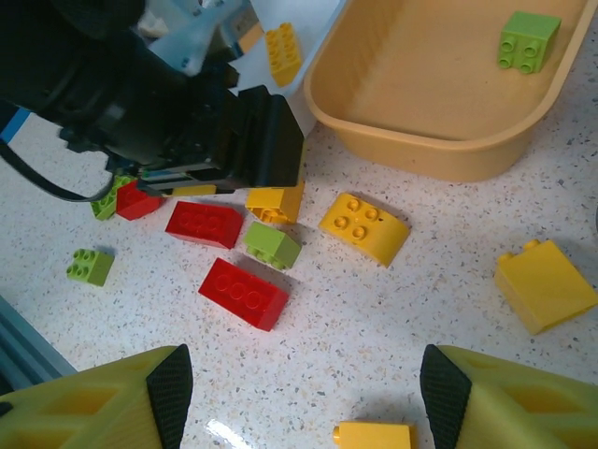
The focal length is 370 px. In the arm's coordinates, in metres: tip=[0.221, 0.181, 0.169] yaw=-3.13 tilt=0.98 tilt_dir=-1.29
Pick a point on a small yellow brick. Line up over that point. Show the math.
Small yellow brick: at (374, 435)
Spot straight below the gripper: (401, 391)
Offset right in the image ≈ -0.013 m
Offset up in the image ≈ -0.023 m
Image right, in the arm's axes = (cos(yaw), sin(yaw)) = (cos(-3.13), sin(-3.13)) = (-1.000, -0.012)
Image up, in the arm's axes = (-sin(yaw), cos(yaw)) = (0.012, -1.000)
Move = offset right × image right + offset up × image up = -0.013 × (-1.000, -0.012) + (-0.023) × (0.012, -1.000) = (0.013, 0.023) m
Goal = tip + move = (0.221, 0.181) + (0.013, 0.023) = (0.234, 0.204) m
Length of the move = √(0.013² + 0.023²) = 0.026 m
Lined up before moving (within 0.02 m)? 0.026 ≥ 0.02, so no
